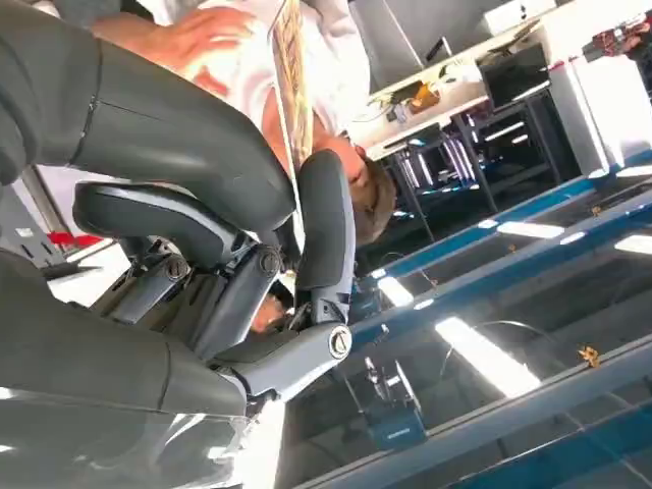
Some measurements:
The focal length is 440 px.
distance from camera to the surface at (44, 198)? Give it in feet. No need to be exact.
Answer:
6 ft
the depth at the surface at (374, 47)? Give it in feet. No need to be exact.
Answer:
8 ft
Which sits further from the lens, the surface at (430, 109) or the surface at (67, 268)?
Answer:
the surface at (430, 109)
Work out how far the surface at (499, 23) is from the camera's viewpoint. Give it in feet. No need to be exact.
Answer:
8 ft
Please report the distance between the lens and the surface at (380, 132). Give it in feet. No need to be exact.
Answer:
9 ft
